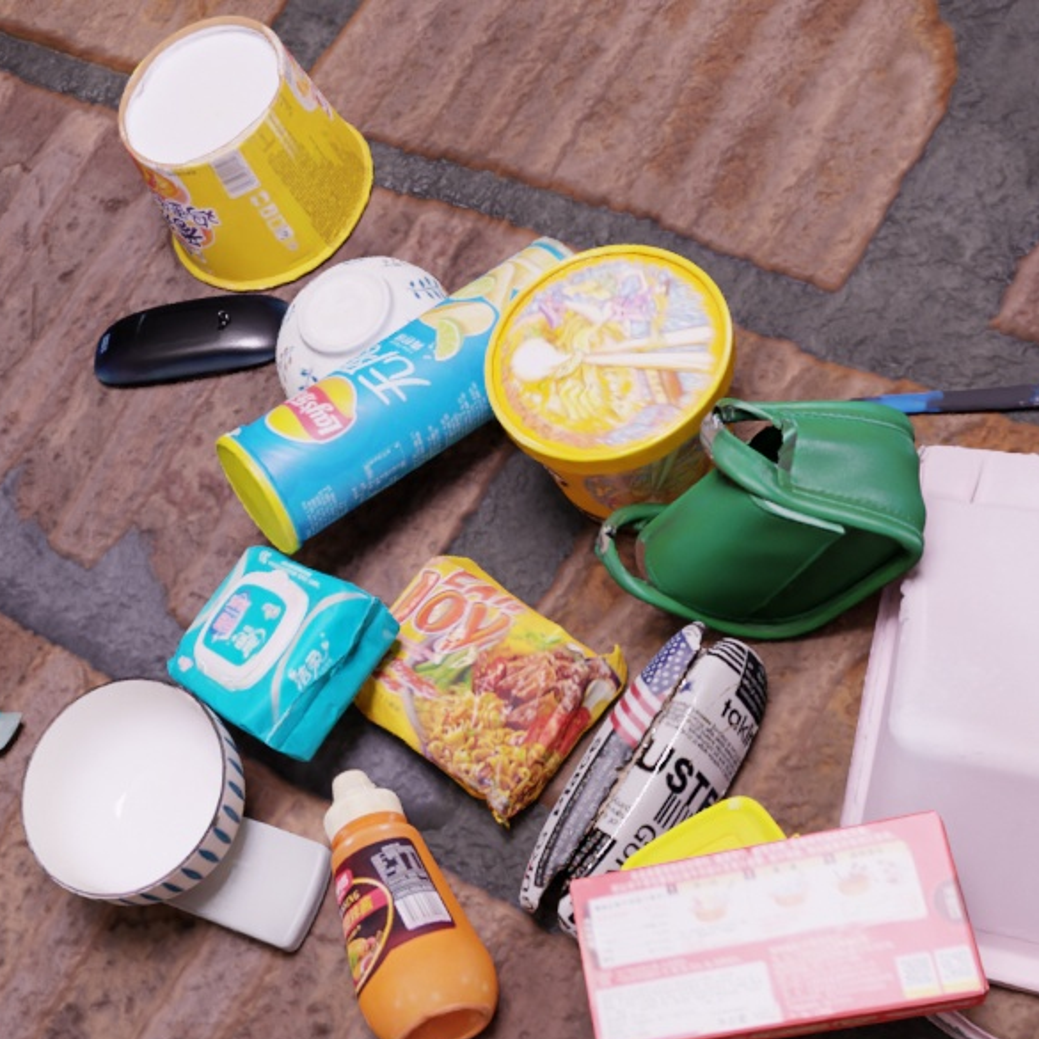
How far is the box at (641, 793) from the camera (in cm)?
78.1
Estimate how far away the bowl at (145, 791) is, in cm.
84.4
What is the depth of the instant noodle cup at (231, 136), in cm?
99.1
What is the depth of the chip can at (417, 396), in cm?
86.8
